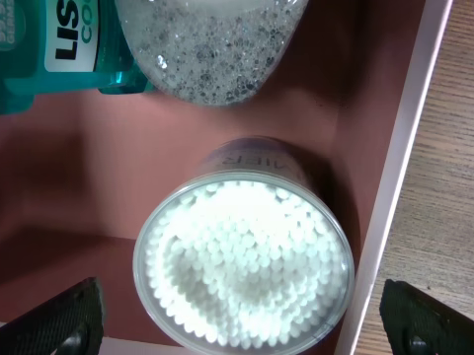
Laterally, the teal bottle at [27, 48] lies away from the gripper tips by 5.0 cm left.
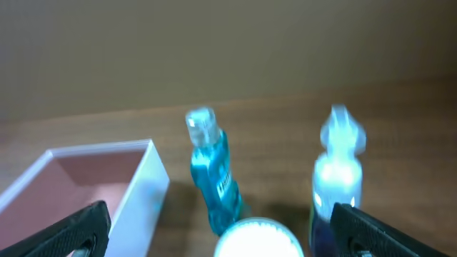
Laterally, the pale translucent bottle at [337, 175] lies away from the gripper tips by 9.5 cm right.
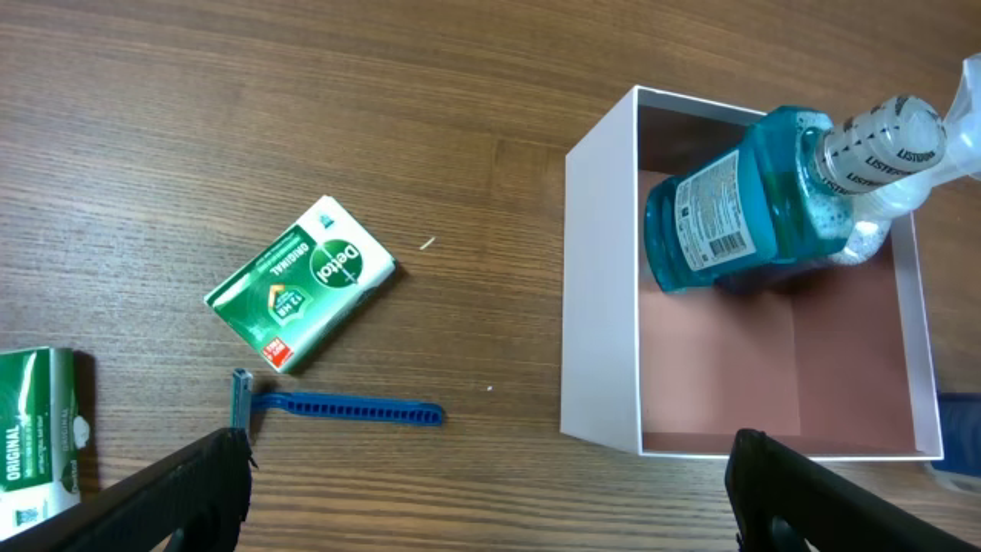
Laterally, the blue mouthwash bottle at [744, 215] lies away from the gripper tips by 13.3 cm right.
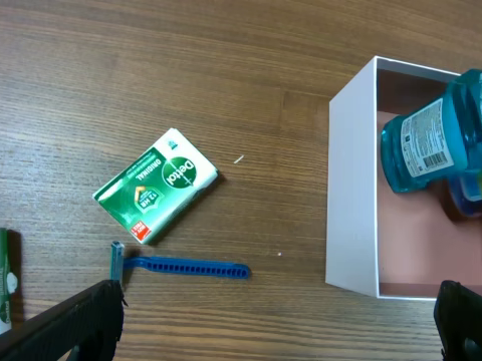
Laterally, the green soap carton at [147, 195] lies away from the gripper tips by 10.7 cm left.
